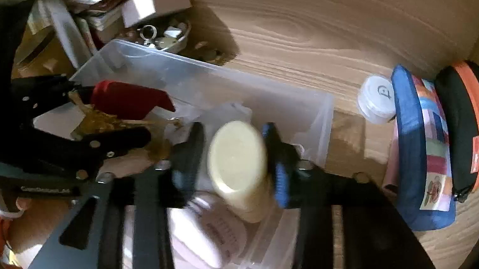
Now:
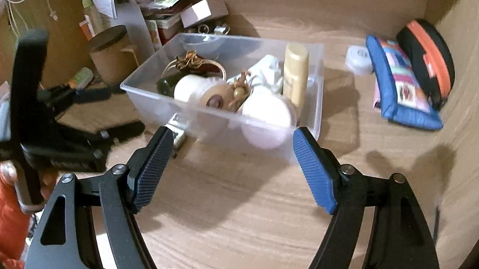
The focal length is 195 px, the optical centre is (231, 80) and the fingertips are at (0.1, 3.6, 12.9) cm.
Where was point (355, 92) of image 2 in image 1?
[362, 155]
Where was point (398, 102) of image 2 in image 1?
[421, 208]
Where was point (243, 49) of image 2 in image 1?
[195, 76]
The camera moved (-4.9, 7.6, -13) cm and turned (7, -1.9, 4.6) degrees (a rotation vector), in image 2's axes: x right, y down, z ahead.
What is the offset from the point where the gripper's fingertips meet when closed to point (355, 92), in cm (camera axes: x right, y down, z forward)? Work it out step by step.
Match in image 1: (362, 155)
Lens distortion: too large to triangulate
Depth by eye ≈ 28.9 cm
Right of the camera ≈ 21.5 cm
Down from the camera ≈ 2.0 cm
From the fingertips = (right, down, depth) − fingertips = (21.5, 2.0, 28.9) − (0.1, 3.6, 12.9) = (21.4, -1.6, 16.0) cm
Between the fingers? no
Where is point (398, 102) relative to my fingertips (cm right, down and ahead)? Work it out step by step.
Match in image 1: (421, 208)
Lens distortion: too large to triangulate
Depth by eye ≈ 18.6 cm
Right of the camera ≈ 22.1 cm
Down from the camera ≈ 2.9 cm
From the fingertips = (right, down, depth) − fingertips = (22.1, 2.9, 18.6) − (0.1, 3.6, 12.9) = (22.0, -0.7, 5.7) cm
Between the fingers? no
